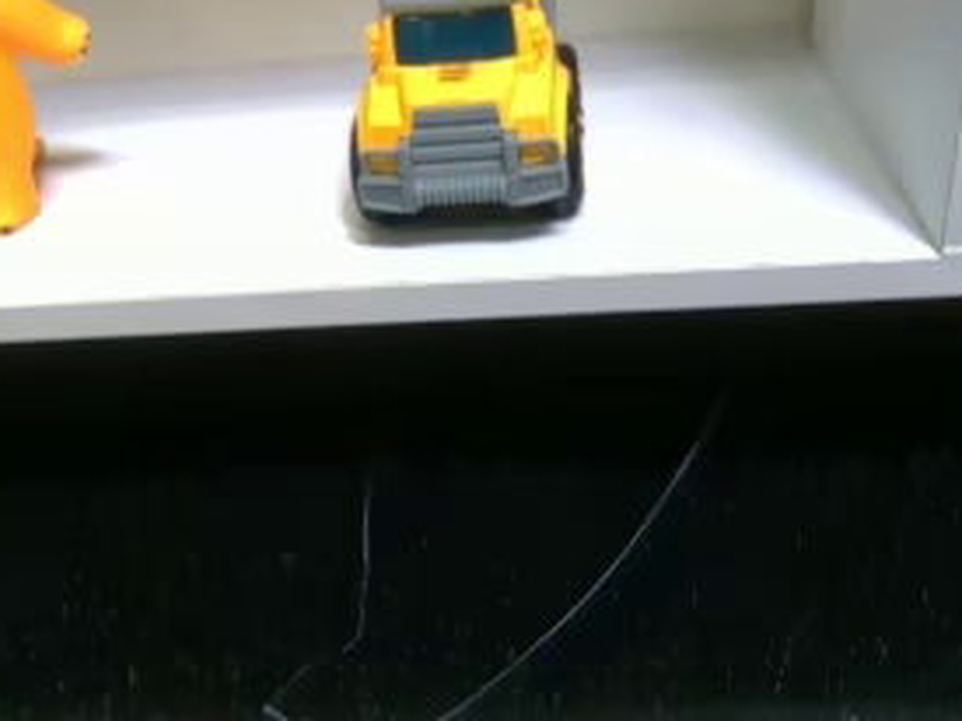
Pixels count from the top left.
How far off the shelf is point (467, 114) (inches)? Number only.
1.6

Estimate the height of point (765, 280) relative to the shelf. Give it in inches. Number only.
0.0

